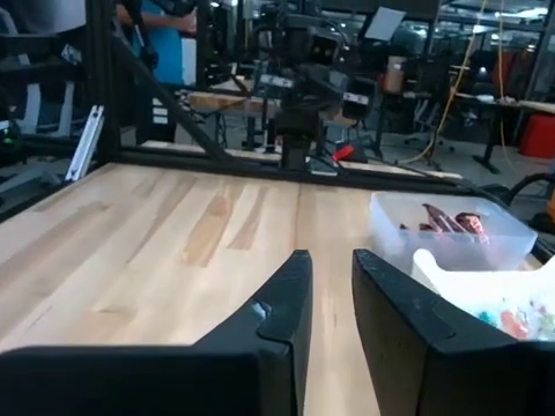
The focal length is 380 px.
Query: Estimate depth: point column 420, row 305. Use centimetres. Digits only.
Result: 7.0
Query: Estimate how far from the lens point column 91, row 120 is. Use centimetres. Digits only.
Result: 71.3
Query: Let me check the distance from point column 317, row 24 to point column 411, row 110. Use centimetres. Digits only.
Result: 363.7
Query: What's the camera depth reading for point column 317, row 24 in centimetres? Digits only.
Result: 54.3
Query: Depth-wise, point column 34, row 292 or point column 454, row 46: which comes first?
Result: point column 34, row 292
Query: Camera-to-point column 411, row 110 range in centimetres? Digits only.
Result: 383.8
